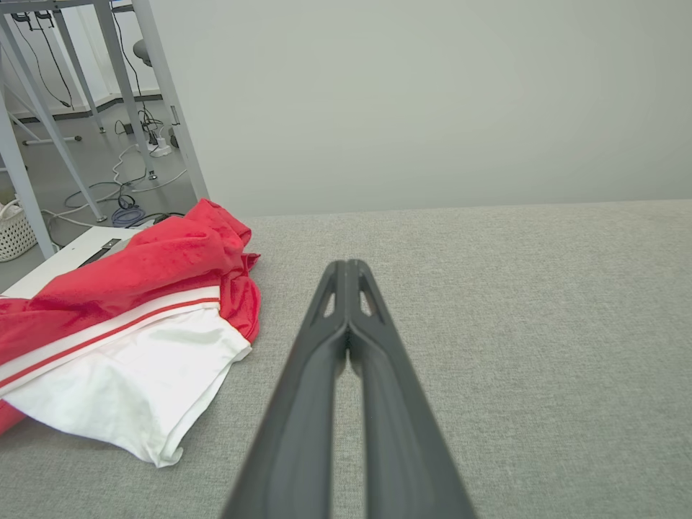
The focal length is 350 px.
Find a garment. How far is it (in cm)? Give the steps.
Position in the image: (104, 355)
Opposite edges: (65, 273), (138, 457)
Size in the image = √((138 - 65)² + (457 - 273)²) = 198 px
Actual size ≈ 13.7 cm
Depth = focal length · actual size / size in the image = 350 · 13.7 / 198 = 24.2 cm
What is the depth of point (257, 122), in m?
0.633
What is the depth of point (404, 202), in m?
0.705
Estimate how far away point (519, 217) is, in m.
0.421
